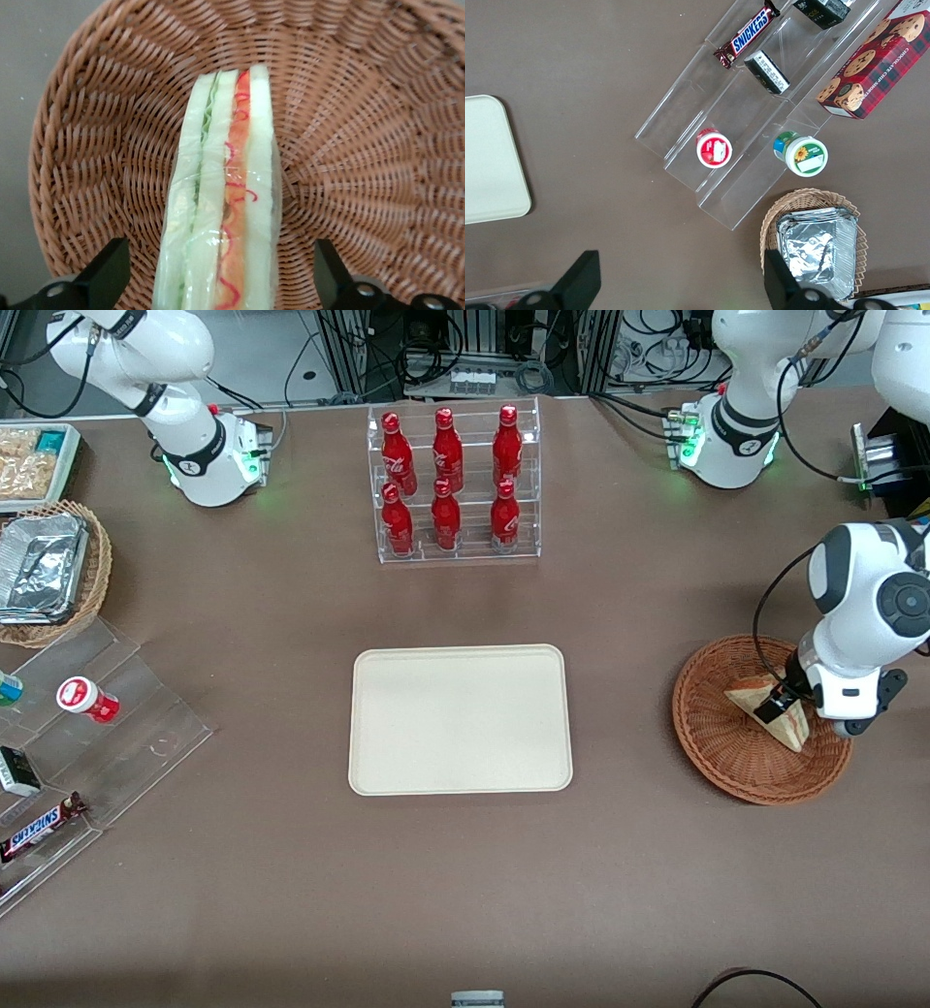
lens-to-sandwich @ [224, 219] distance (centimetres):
14
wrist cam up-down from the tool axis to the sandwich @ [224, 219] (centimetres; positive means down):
-2
